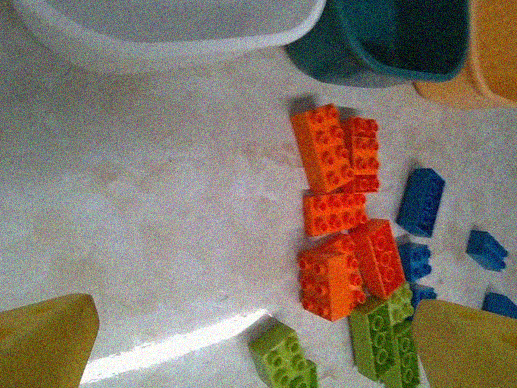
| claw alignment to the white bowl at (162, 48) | left by 38 millimeters; up by 70 millimeters |
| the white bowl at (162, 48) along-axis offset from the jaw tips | 74 millimeters |
